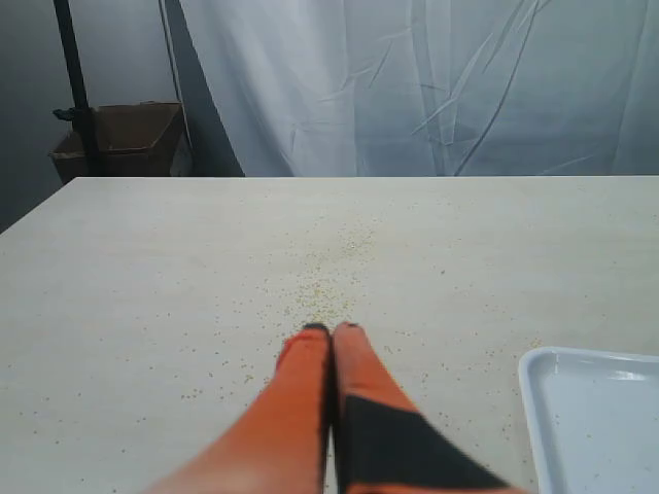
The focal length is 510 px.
Query: How far is the spot at pixel column 263, row 260 from where the picture was taken? [centimeters] Round it.
Result: 54 centimetres
Query: How far away does the spot at pixel column 568, row 75 sit from the point where this was shot? [centimeters] Round it.
Result: 77 centimetres
Query: What depth would a depth sensor at the camera report for the spot at pixel column 178, row 183? [centimeters] Round it.
Result: 74 centimetres
Query: From the viewpoint of this shot, is the spot at pixel column 420, row 99 under 140 centimetres away?
Result: yes
Query: From where the camera sits, does the spot at pixel column 379, row 278 lie nearer than the spot at pixel column 320, row 363?
Result: no
Query: I want to know how far the spot at pixel column 263, row 260 is from the spot at pixel column 379, row 278. [centimeters] Round it.
Result: 13 centimetres
